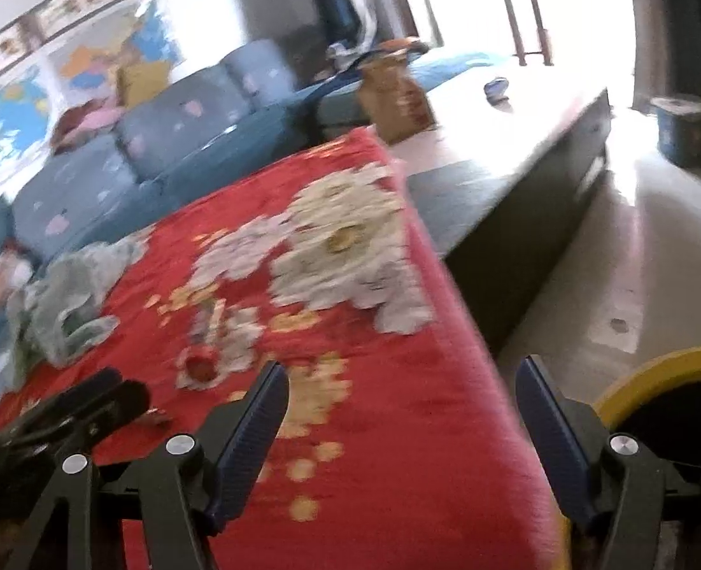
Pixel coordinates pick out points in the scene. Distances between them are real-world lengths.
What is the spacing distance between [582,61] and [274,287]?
2.541 metres

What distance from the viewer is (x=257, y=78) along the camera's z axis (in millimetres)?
2619

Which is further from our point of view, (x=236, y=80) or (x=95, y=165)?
(x=236, y=80)

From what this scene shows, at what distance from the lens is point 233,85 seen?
100.98 inches

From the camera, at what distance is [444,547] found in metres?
0.155

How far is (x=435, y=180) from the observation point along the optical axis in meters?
0.791

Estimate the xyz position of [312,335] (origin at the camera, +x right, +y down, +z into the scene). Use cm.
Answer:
(-3.1, 4.1, 32.0)

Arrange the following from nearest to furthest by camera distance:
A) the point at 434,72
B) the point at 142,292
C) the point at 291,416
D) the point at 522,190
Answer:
the point at 291,416 < the point at 142,292 < the point at 522,190 < the point at 434,72

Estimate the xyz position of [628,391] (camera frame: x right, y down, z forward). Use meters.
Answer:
(0.199, 0.081, 0.226)

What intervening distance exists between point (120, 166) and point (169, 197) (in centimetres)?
75.3

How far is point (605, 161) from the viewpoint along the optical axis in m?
1.247

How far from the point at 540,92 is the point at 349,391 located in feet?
4.002

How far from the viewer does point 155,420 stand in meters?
0.305

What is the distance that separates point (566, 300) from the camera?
947 mm

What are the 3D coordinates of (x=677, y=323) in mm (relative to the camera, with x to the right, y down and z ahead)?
(804, 106, 726)

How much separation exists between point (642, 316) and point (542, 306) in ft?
0.931

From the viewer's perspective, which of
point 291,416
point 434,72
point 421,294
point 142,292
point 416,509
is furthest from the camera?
point 434,72

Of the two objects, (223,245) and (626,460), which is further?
(223,245)

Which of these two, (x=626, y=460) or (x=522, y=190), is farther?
(x=522, y=190)

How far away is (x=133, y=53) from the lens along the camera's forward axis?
227.3 centimetres

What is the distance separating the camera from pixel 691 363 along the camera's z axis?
0.699 ft

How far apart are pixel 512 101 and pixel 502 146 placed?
35.8cm

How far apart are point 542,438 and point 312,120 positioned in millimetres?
2324
